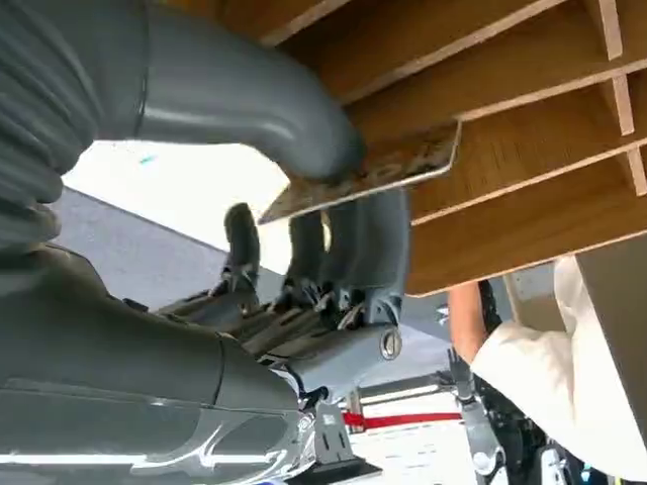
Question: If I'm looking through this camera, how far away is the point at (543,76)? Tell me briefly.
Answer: Roughly 10.8 cm.

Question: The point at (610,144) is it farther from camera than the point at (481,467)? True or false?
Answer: False.

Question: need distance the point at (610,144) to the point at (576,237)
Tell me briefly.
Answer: My estimate is 3.5 cm.

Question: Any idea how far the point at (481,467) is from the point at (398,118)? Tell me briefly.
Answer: Somewhere around 188.2 cm.

